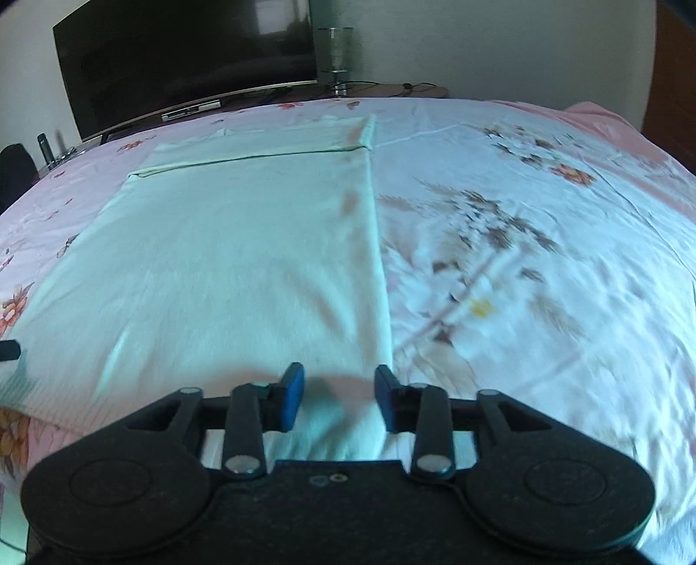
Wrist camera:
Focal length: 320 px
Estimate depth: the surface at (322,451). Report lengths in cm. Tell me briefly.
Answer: I'd estimate 14.2 cm.
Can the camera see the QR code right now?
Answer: no
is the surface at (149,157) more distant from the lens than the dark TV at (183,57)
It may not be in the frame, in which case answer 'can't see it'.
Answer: no
